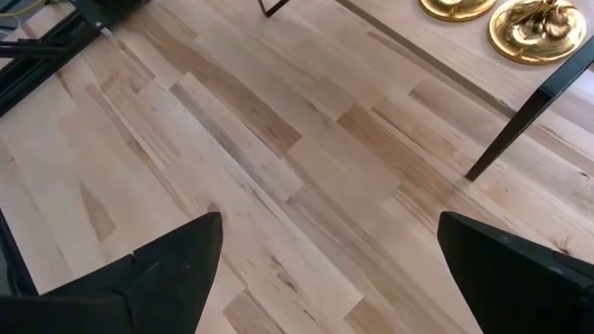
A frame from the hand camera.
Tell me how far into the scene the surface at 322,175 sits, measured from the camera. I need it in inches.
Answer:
16.2
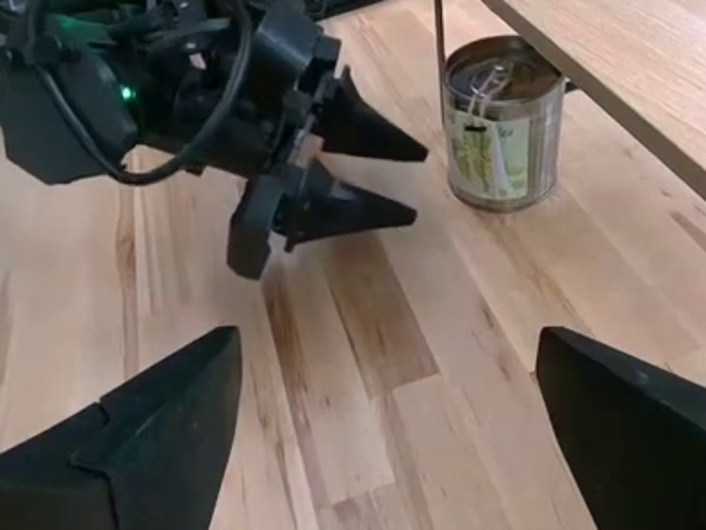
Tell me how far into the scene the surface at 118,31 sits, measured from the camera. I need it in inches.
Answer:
11.5
